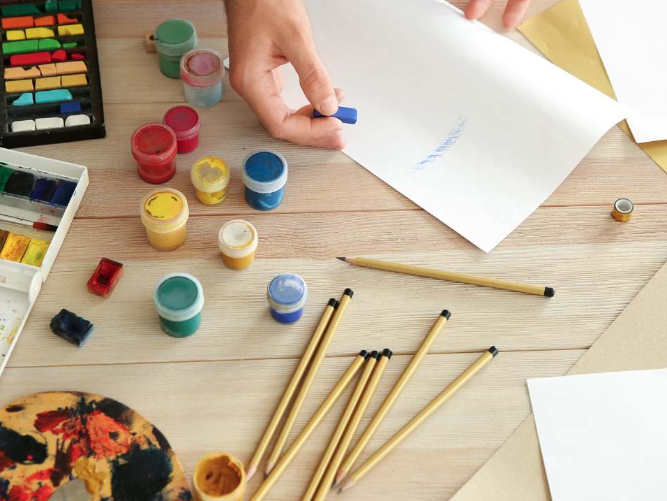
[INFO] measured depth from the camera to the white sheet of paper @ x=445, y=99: 97.7 cm
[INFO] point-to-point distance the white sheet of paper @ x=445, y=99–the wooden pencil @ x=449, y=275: 16.7 cm
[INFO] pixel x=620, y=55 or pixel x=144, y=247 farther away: pixel x=620, y=55
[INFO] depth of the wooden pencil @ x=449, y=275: 88.8 cm
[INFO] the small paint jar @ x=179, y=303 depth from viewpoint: 83.4 cm
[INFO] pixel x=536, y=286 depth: 89.2 cm
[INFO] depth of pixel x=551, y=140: 95.5 cm
